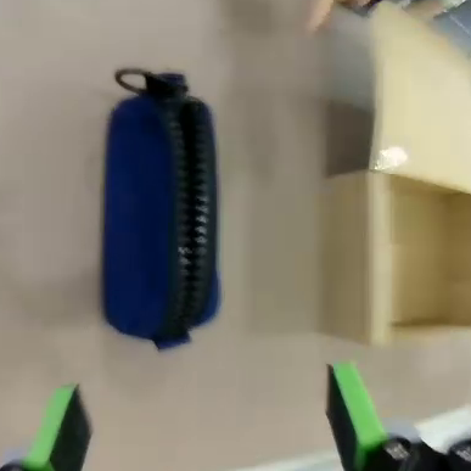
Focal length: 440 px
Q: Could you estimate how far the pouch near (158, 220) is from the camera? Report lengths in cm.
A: 32.9 centimetres
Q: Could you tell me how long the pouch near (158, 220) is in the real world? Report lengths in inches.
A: 8.5 inches
